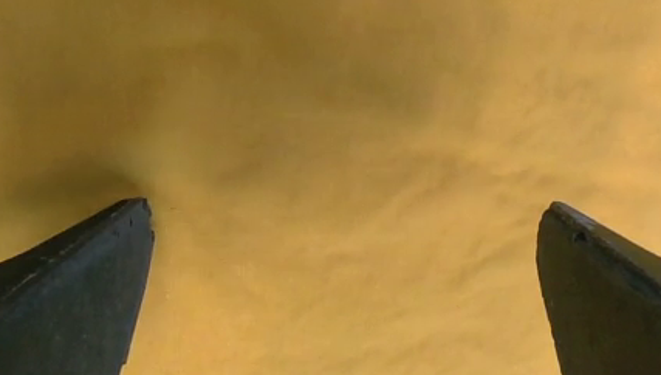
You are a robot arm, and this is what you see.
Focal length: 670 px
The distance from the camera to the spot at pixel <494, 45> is 17 centimetres.
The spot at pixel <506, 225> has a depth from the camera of 20 centimetres.
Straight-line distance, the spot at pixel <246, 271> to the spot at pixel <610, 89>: 12 centimetres.
